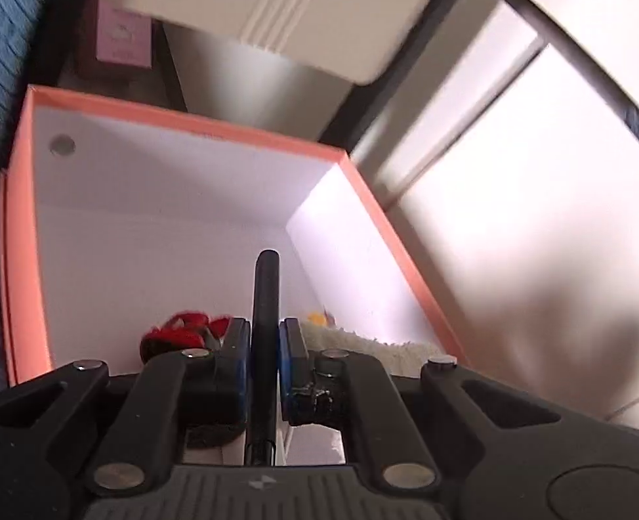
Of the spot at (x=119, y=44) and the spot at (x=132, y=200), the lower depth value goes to the spot at (x=132, y=200).
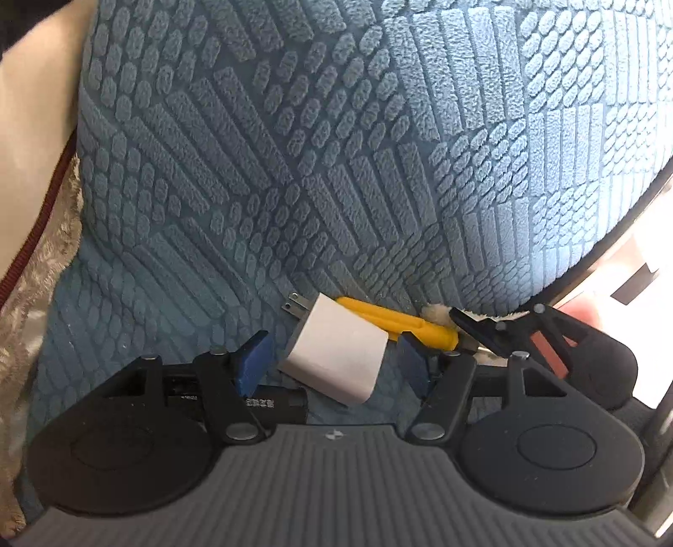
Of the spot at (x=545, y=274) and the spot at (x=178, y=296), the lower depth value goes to the spot at (x=178, y=296).
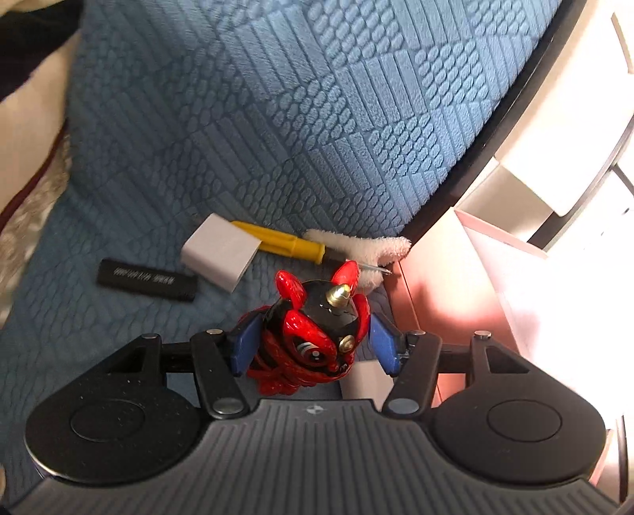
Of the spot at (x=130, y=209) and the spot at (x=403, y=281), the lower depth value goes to the spot at (x=130, y=209).
